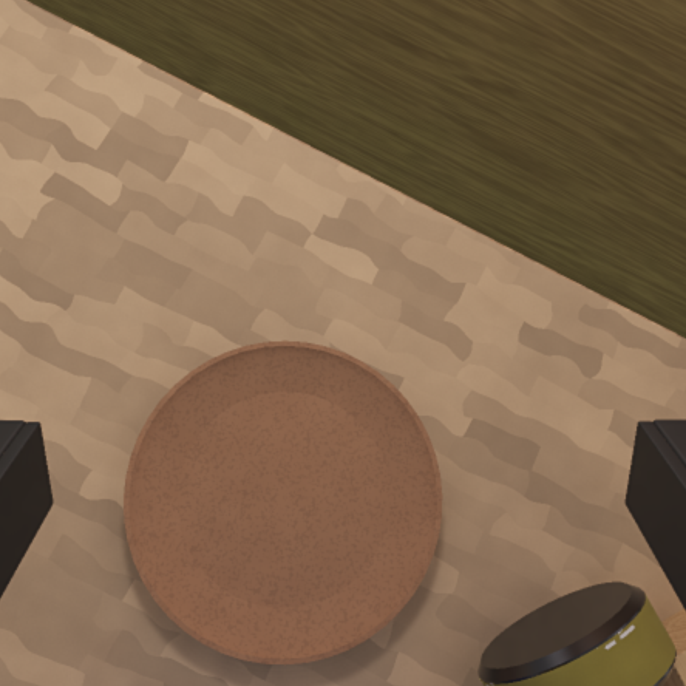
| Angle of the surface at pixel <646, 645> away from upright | 59° |
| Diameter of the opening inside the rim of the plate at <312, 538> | 15.4 centimeters |
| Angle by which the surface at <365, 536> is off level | 0° |
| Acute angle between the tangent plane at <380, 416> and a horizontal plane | 21° |
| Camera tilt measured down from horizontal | 77° |
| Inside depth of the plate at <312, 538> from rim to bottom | 1.0 centimeters |
